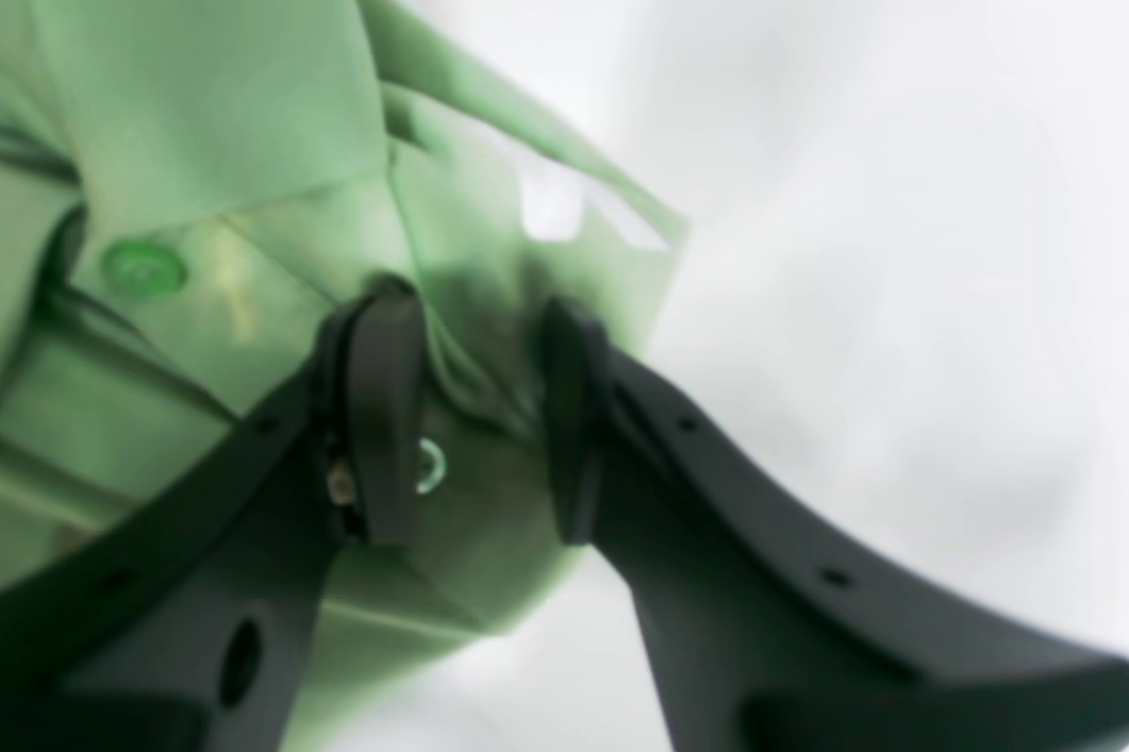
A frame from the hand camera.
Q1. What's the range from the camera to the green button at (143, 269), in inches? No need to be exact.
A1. 5 inches, roughly.

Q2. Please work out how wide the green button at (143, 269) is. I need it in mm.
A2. I'd estimate 12 millimeters.

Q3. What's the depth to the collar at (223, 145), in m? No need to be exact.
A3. 0.11 meters or so.

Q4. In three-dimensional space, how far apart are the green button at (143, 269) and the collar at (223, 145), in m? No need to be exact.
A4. 0.03 meters or so.

